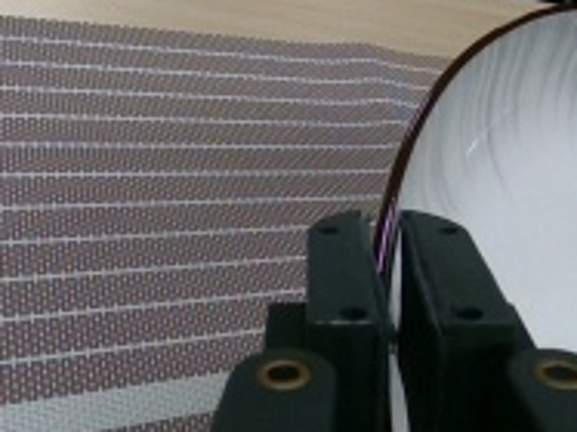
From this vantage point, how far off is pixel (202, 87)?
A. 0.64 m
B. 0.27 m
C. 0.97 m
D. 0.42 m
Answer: B
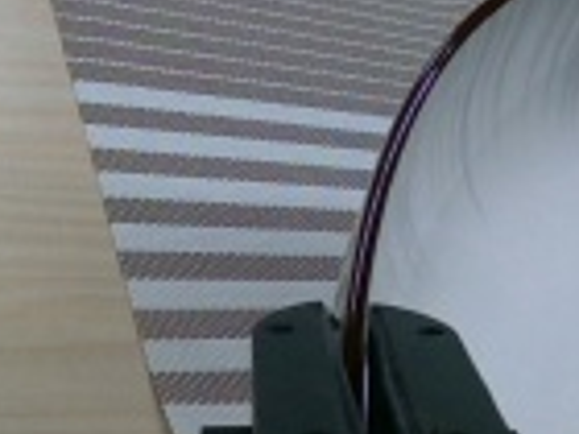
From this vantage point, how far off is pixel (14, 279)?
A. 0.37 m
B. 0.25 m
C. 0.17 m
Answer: B
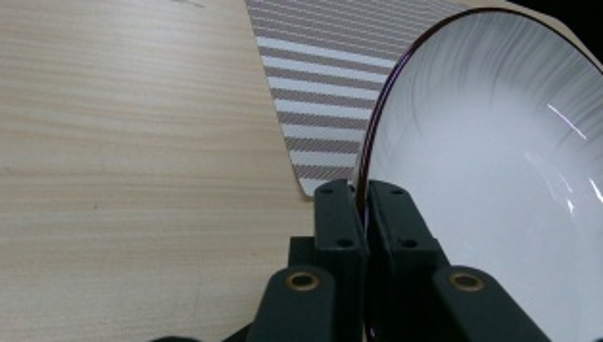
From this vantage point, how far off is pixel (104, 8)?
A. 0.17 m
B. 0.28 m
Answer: B
